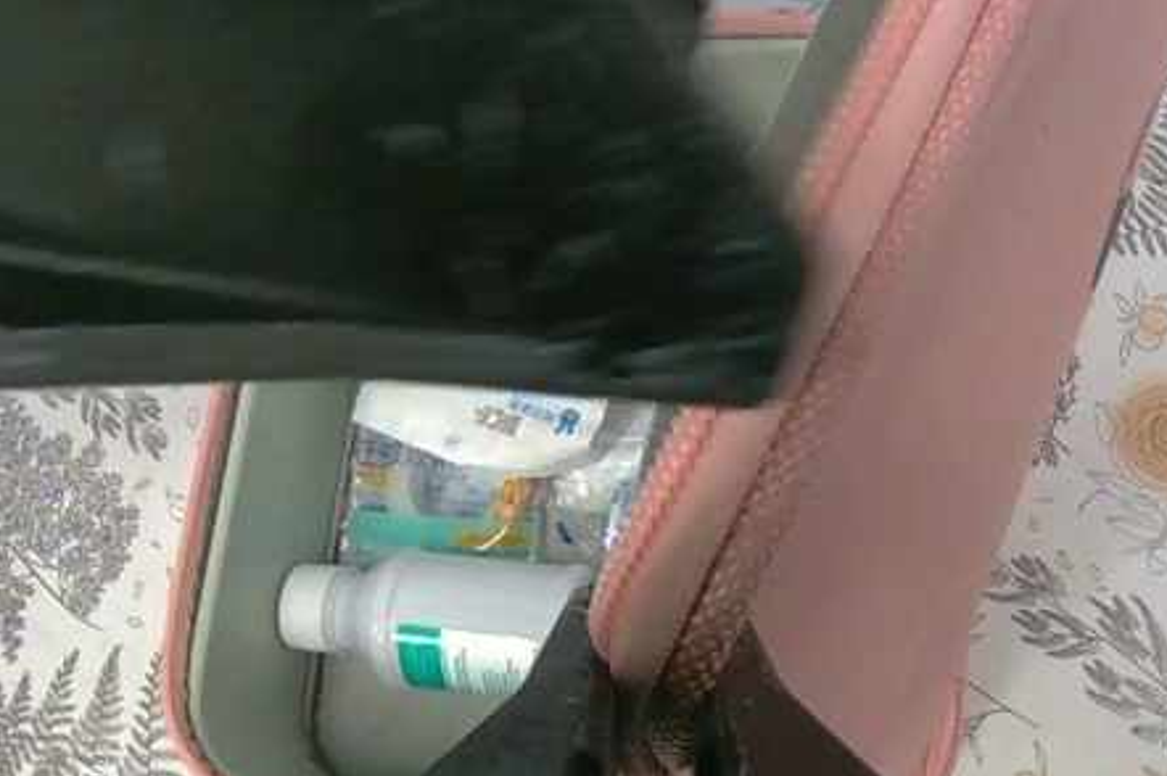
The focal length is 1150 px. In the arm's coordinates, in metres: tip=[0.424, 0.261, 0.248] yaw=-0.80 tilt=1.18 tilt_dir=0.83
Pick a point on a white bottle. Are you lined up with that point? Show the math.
White bottle: at (444, 618)
Spot straight below the gripper: (656, 615)
Error right in the image ~ -0.100 m
Error up in the image ~ 0.037 m
Image right, in the arm's axes = (cos(yaw), sin(yaw)) = (cos(-0.80), sin(-0.80)) = (0.697, -0.717)
Image up, in the arm's axes = (-sin(yaw), cos(yaw)) = (0.717, 0.697)
Move = error right * image right + error up * image up = -0.100 * (0.697, -0.717) + 0.037 * (0.717, 0.697) = (-0.043, 0.097) m
Goal = tip + move = (0.424, 0.261) + (-0.043, 0.097) = (0.381, 0.358) m
Length of the move = sqrt((-0.043)**2 + 0.097**2) = 0.106 m
Lined up (within 0.02 m)? 0.106 >= 0.02, so no
